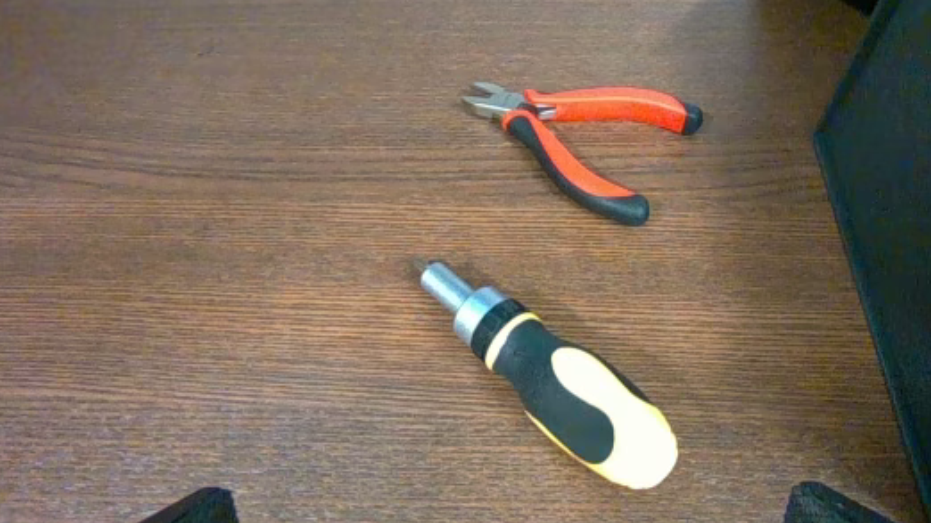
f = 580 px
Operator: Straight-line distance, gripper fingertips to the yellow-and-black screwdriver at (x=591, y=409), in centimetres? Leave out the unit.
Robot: 8.1
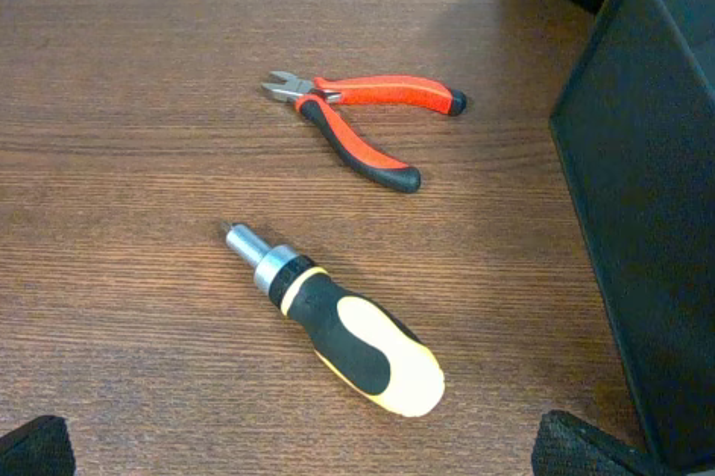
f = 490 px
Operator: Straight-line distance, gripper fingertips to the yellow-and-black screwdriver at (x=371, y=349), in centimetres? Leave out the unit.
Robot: 8.1
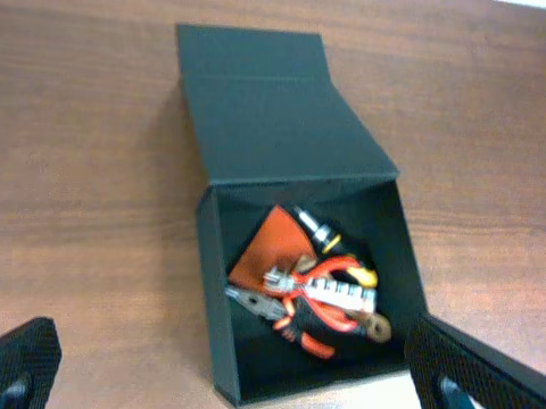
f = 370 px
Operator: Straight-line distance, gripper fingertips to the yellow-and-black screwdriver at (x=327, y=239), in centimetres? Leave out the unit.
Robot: 32.6
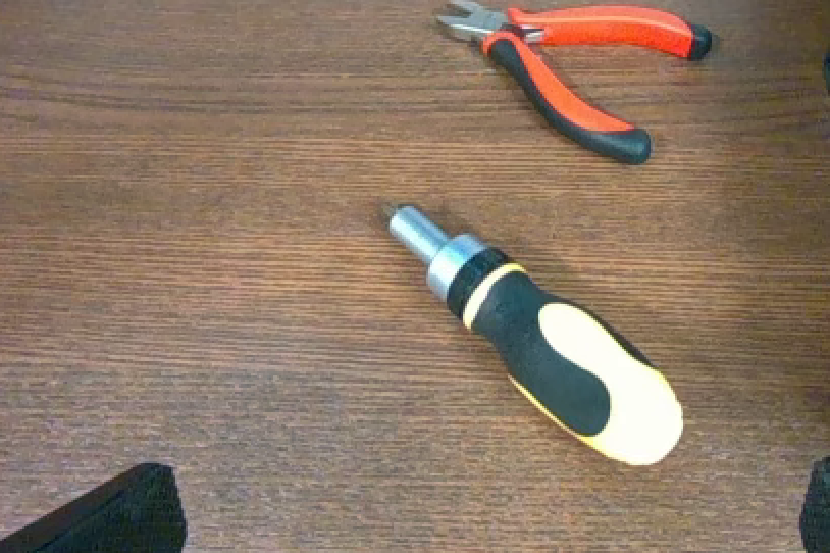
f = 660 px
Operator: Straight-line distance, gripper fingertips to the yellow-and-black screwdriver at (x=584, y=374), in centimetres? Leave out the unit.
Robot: 8.1
